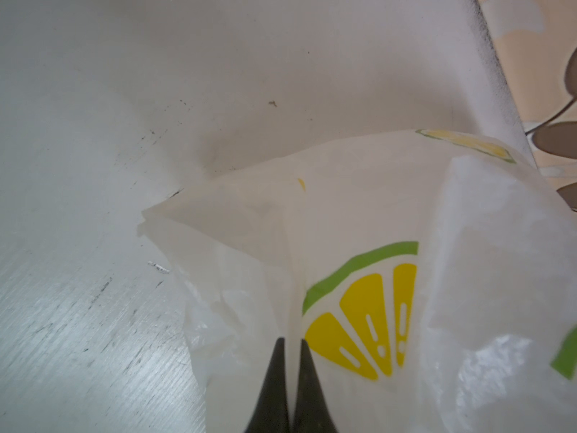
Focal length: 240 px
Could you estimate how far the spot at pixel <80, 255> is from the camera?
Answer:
About 5.6in.
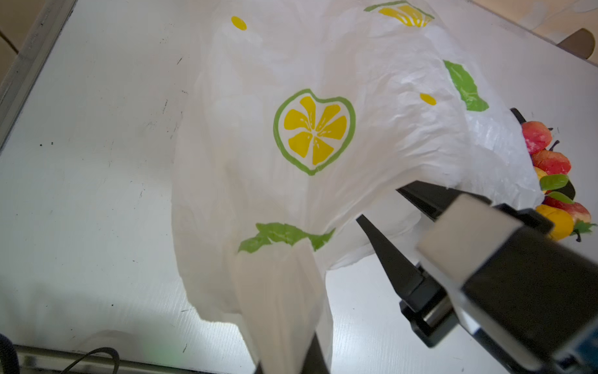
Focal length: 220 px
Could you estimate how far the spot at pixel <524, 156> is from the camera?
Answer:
About 7.5in.
